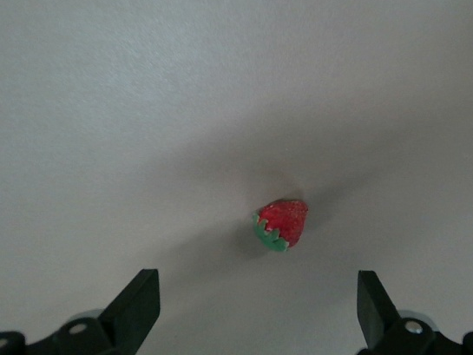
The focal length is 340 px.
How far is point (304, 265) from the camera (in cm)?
23.5
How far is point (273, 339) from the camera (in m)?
0.239
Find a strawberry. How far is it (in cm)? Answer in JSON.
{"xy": [280, 220], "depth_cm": 20.0}
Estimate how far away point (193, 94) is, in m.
0.208
